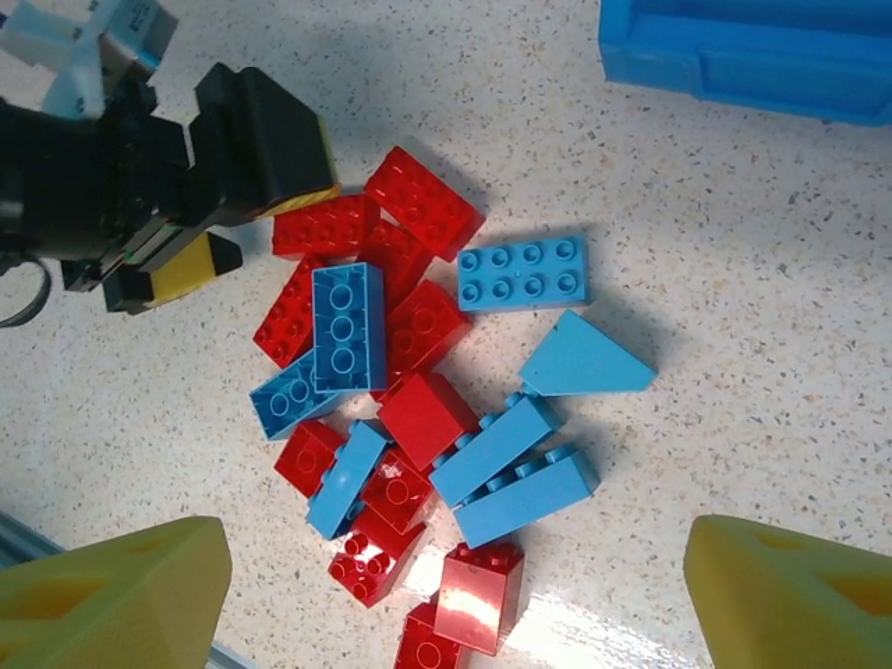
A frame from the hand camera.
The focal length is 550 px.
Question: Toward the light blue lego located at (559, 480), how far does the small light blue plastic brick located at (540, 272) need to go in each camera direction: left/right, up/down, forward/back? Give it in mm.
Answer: 5 millimetres right / 95 millimetres down / 24 millimetres back

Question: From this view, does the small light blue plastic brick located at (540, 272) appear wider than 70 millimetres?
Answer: No

